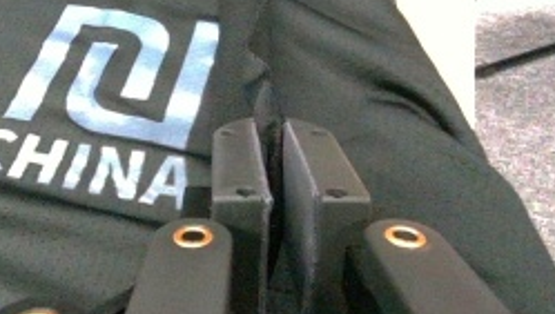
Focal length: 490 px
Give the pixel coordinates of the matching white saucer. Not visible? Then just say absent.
absent
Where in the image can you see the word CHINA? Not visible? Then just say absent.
(105, 108)
